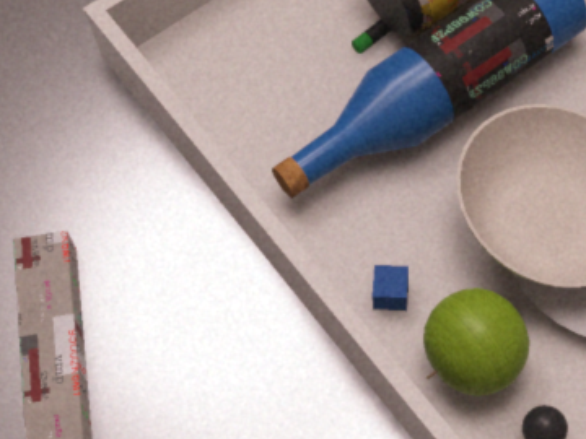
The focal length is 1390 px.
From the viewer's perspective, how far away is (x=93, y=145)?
123.4cm

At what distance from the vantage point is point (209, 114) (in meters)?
1.235

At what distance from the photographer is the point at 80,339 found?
1.138 m

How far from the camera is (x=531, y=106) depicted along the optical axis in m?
1.137

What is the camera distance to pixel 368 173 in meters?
1.197

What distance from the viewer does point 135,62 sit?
1.179 metres

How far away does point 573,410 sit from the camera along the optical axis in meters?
1.089

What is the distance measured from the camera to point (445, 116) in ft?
3.814

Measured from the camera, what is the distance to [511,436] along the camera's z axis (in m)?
1.084
